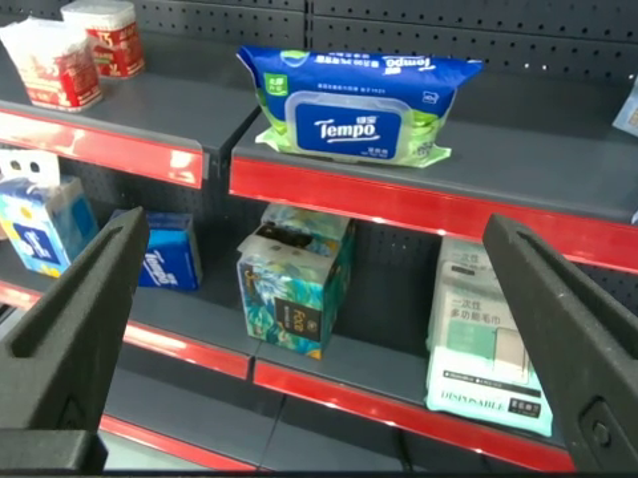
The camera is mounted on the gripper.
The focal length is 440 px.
Question: Tell me the distance between the camera and the point at [334, 456]. Answer in a sentence.
Answer: From the lens, the point at [334, 456] is about 882mm away.

Question: Is the point at [255, 389] more in the foreground than the point at [184, 355]?
Answer: no

Question: Estimate the camera's range to the point at [219, 142]. Answer in a sentence.
Answer: In camera coordinates, the point at [219, 142] has a depth of 432mm.

Question: So how far is the point at [219, 142] from the point at [164, 101]? Answer in a sentence.
Answer: The estimated distance from the point at [164, 101] to the point at [219, 142] is 122mm.

